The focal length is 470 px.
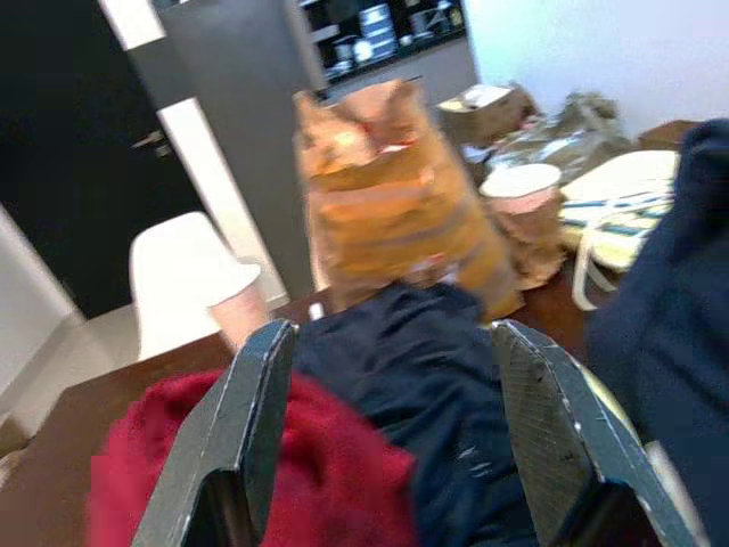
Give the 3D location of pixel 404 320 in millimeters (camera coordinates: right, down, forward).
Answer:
(34, 42, 396)

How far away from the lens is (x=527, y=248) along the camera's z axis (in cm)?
56.6

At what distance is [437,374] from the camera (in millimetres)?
329

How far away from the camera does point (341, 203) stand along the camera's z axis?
0.398m

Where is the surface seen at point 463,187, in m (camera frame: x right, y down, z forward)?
(0.095, -0.082, 0.452)

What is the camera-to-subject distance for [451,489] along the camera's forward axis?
0.243 meters

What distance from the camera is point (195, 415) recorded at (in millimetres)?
75

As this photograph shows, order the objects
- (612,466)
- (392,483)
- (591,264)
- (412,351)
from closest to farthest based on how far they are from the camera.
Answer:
(612,466), (392,483), (412,351), (591,264)

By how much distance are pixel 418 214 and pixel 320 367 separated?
0.163m

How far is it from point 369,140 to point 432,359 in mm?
229

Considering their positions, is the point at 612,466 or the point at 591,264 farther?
the point at 591,264

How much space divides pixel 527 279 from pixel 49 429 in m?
0.702

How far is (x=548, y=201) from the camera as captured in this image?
557 millimetres

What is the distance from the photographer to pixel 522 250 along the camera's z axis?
56.7cm

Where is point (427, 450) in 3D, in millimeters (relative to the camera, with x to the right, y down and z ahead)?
(35, 102, 261)

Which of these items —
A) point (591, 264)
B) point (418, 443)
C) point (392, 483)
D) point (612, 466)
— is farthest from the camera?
point (591, 264)

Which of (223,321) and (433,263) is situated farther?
(223,321)

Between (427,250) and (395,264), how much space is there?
32 mm

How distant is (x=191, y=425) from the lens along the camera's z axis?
0.073 meters

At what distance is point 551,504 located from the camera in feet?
0.258

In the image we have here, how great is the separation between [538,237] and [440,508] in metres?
0.404

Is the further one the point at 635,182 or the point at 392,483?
the point at 635,182
